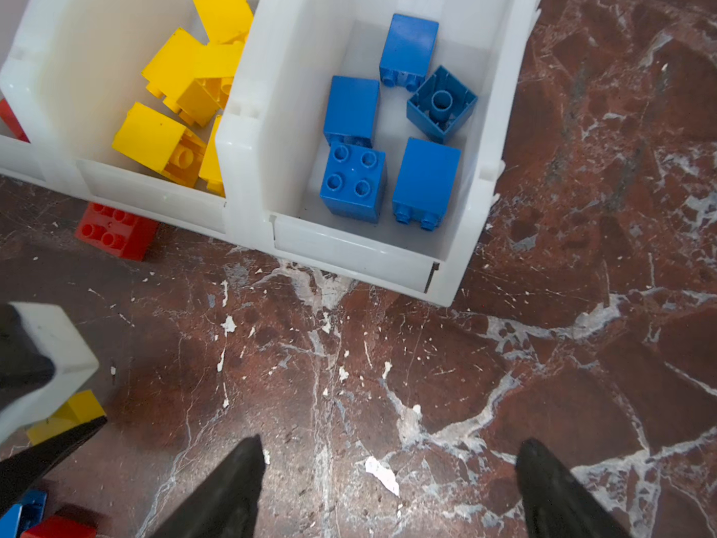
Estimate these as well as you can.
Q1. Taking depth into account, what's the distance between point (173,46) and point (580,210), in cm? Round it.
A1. approximately 28 centimetres

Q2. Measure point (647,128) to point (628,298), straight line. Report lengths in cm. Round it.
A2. approximately 11 centimetres

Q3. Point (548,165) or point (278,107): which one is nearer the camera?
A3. point (278,107)

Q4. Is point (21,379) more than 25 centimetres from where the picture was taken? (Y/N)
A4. N

